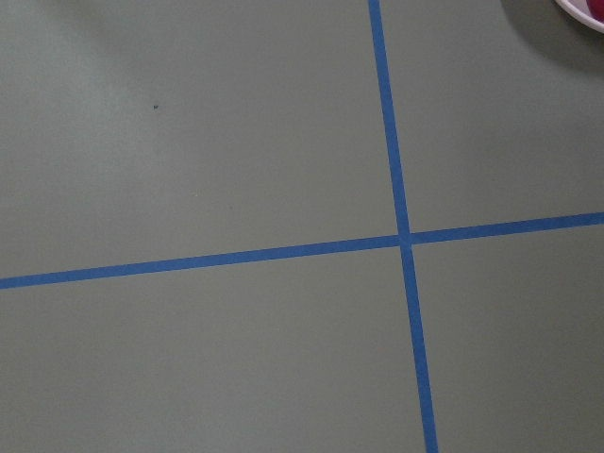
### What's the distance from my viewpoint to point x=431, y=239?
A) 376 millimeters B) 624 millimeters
A

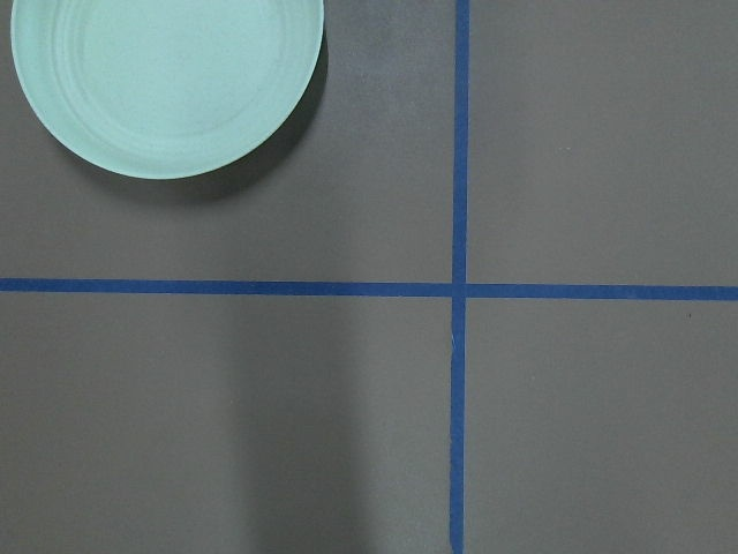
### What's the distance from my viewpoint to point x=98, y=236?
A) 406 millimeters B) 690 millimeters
A

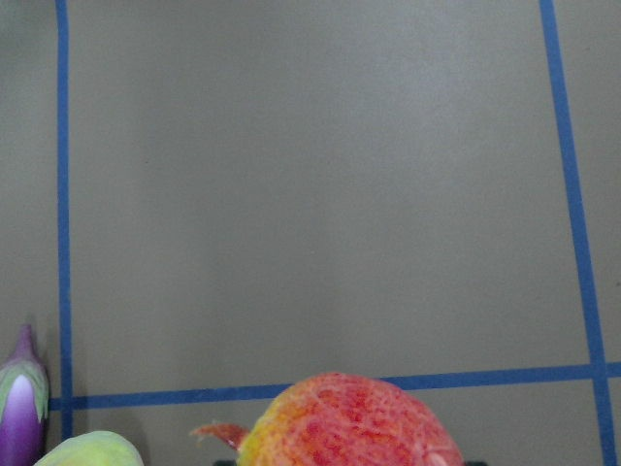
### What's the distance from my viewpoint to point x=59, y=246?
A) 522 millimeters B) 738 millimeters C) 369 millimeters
C

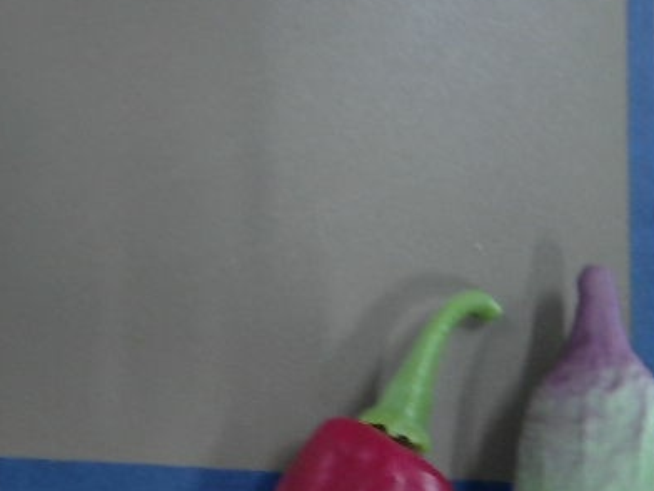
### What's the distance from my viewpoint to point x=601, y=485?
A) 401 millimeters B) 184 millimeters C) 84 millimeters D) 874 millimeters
B

